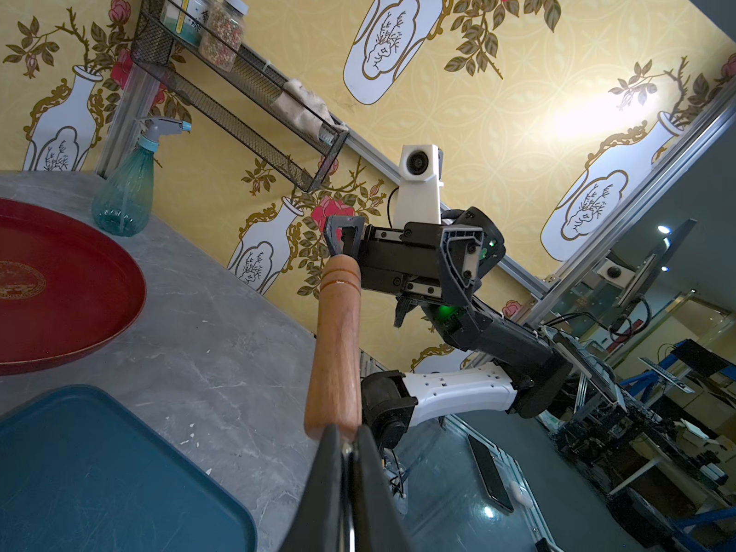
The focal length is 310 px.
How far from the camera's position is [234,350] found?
53.5 cm

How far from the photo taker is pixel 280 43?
0.651 meters

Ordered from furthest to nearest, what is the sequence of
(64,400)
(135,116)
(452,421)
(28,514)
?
(452,421)
(135,116)
(64,400)
(28,514)

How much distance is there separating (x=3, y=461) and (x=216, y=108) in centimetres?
64.3

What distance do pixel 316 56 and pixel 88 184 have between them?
1.826 feet

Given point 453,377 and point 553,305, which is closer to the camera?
point 453,377

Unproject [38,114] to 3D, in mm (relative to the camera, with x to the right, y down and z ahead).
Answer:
(-618, -282, 514)

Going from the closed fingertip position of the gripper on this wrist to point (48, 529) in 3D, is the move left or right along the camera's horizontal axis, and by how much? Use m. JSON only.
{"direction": "left", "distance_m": 0.258}

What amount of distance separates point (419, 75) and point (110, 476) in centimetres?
78.4

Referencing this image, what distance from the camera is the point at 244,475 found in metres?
0.387

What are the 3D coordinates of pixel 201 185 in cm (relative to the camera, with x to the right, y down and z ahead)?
(-42.3, -21.6, 73.8)

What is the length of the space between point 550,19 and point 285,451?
2.879 ft

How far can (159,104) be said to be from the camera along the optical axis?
69.3 cm

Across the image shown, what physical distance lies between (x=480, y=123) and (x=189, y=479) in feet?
2.510

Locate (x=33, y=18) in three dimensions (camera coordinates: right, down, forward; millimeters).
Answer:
(-537, -386, 435)

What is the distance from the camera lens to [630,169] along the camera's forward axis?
69.4 cm

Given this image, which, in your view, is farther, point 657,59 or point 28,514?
point 657,59

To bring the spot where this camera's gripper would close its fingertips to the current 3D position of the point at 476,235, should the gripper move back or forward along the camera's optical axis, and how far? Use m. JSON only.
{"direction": "forward", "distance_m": 0.175}

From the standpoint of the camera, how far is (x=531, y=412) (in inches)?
21.29

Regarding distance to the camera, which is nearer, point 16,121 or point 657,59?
point 16,121

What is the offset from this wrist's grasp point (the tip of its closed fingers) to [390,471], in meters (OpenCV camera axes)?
(0.045, 0.276, 0.464)

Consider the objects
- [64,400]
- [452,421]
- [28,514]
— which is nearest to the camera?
[28,514]

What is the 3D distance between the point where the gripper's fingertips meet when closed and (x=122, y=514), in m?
0.329

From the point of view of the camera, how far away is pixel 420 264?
0.297 metres

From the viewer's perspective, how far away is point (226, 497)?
34.3 cm

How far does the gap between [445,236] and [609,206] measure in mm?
686

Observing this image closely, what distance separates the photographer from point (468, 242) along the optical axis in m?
0.264
